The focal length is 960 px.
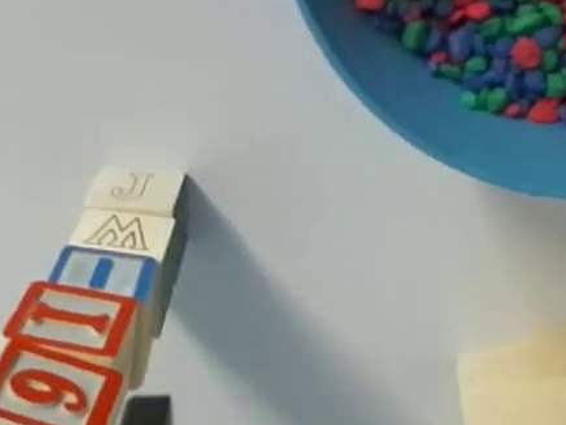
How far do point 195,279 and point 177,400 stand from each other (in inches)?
2.46

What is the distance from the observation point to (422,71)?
274 millimetres

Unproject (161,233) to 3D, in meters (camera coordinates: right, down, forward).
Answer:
(-0.040, 0.007, 0.310)

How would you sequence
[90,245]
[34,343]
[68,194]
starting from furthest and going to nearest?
[68,194]
[90,245]
[34,343]

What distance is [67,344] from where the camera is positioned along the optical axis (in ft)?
0.790

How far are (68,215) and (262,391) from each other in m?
0.108

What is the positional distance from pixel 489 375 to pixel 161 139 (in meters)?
0.150

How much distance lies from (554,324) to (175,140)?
6.25 inches

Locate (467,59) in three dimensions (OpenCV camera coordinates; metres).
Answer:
(0.051, -0.042, 0.276)

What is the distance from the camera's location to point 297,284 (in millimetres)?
365

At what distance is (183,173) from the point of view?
34.4 cm

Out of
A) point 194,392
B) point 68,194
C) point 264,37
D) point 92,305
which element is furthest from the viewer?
point 194,392

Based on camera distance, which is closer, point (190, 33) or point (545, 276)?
point (190, 33)

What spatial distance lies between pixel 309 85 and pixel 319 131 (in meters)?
0.017

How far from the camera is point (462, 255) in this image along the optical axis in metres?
0.354

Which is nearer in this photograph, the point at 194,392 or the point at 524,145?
the point at 524,145

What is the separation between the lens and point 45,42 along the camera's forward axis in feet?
1.066

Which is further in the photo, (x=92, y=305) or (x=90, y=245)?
(x=90, y=245)

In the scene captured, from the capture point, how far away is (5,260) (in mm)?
368

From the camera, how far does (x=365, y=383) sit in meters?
0.386

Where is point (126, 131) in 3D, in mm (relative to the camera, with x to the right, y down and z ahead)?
(-55, -28, 339)

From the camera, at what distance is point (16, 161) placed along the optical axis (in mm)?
347

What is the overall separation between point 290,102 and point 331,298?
0.081 m
